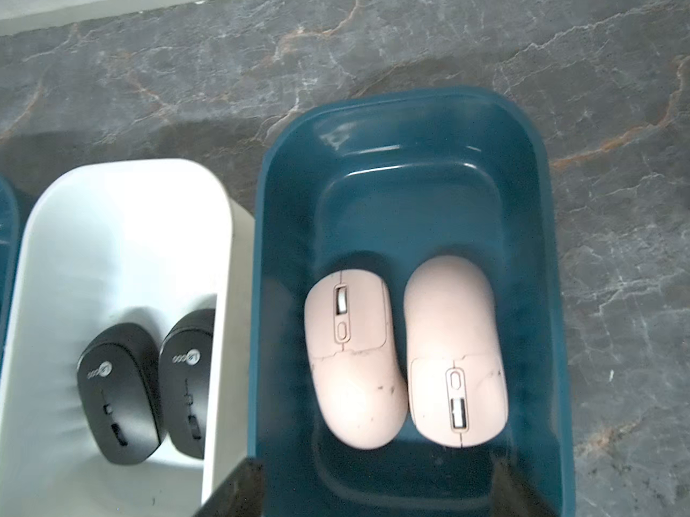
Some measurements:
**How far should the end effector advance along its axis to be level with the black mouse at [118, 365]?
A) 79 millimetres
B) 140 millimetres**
B)

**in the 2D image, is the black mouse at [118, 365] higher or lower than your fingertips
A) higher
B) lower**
A)

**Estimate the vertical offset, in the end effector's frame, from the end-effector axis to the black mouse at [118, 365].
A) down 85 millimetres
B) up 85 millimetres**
A)

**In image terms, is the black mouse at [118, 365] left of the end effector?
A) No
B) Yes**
B)

